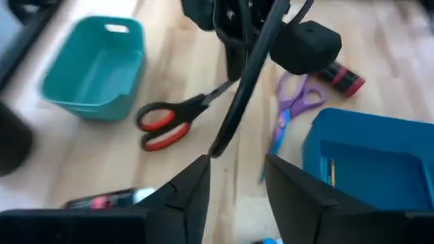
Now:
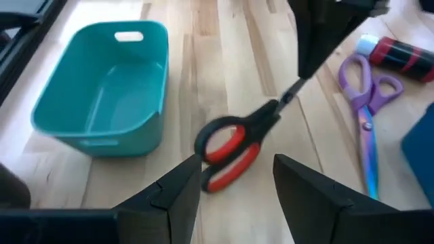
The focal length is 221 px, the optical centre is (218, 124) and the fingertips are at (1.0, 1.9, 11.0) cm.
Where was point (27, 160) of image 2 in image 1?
[36, 114]
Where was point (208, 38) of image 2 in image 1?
[186, 33]
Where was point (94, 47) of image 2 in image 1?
[91, 35]
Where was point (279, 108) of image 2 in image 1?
[206, 100]
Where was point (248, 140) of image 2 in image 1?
[179, 121]
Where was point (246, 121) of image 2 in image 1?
[175, 107]
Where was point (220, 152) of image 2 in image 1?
[154, 125]
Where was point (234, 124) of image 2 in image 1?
[166, 108]
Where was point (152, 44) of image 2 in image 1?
[134, 37]
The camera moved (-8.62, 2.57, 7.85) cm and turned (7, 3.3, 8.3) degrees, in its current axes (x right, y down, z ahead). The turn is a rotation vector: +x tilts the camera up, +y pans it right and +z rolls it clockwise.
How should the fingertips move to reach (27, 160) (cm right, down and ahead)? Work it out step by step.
Same point in image 1: (36, 114)
Lens distortion: small, but the parallax is too slight for a reliable depth
Estimated depth: about 22.2 cm
Right of the camera: about -19.5 cm
Down from the camera: about 3.7 cm
Offset = (right, down, depth) - fingertips = (-19.5, 3.7, 22.2) - (1.0, 1.9, 11.0) = (-20.5, 1.8, 11.2) cm
Would the fingertips close on that exact spot? no
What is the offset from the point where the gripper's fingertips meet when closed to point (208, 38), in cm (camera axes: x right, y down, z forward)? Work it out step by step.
Same point in image 1: (186, 33)
Lens distortion: small
With the camera's turn undone = (186, 33) rotated by (-7, -3.3, -8.3) degrees = (164, 69)
Disparity in x = 164 - 208 = -44 px
Pixels from centre = 164 - 218 = -54 px
Depth = (focal length * move right - pixels from centre * move ahead) / disparity = (221 * (-8.62) - (-54) * 7.85) / (-44) = (-1905.02 - (-423.9)) / (-44) = -1481.12 / (-44) = 33.7 cm
Right of the camera = (x - centre x) * depth / focal length = (208 - 218) * 33.7 / 221 = -1.5 cm
Down from the camera = (y - centre y) * depth / focal length = (38 - 124) * 33.7 / 221 = -13.1 cm
Offset = (right, down, depth) - fingertips = (-1.5, -13.1, 33.7) - (1.0, 1.9, 11.0) = (-2.5, -15.0, 22.7) cm
Would the fingertips close on that exact spot? no
